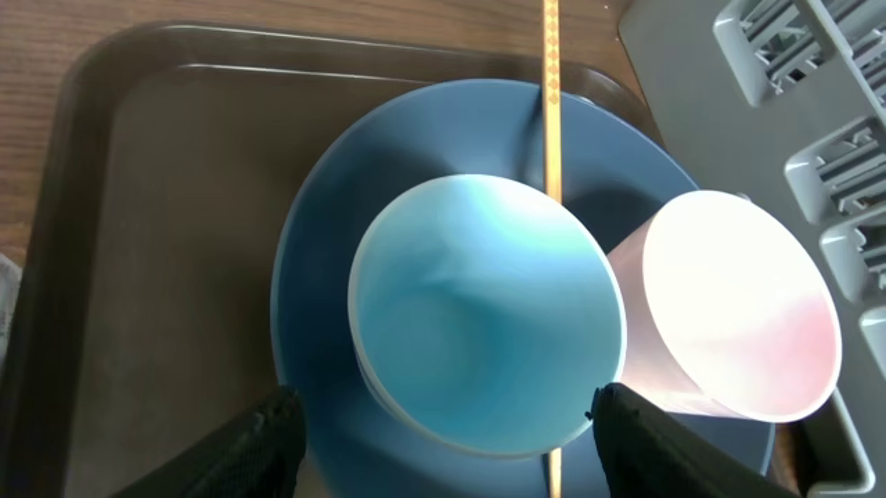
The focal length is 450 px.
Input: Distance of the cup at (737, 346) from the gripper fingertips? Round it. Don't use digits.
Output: twelve centimetres
